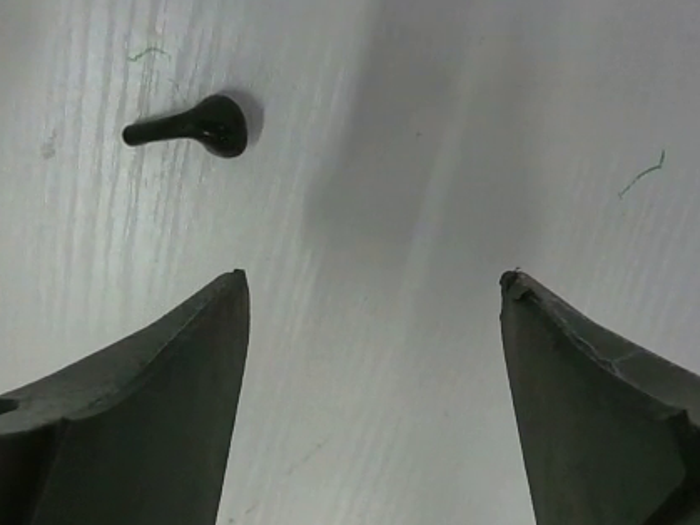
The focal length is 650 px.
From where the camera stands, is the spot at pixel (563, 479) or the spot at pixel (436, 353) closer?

the spot at pixel (563, 479)

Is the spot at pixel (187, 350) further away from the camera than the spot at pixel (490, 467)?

no

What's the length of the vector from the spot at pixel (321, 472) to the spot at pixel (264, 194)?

94 millimeters

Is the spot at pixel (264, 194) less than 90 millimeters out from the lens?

no

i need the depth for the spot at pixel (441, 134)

171 millimeters

